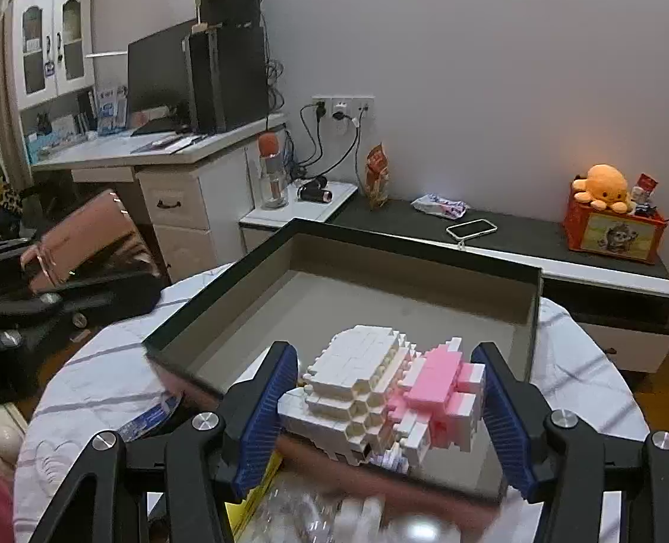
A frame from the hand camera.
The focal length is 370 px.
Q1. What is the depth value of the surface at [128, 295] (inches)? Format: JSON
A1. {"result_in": 5}

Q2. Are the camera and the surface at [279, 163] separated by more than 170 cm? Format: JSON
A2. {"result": false}

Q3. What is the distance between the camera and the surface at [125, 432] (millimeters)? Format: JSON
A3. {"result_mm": 238}

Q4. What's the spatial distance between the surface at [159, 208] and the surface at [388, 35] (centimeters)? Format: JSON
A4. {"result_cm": 96}

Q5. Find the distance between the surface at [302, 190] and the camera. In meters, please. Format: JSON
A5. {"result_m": 1.28}

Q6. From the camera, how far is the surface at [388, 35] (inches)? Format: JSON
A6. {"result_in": 41}

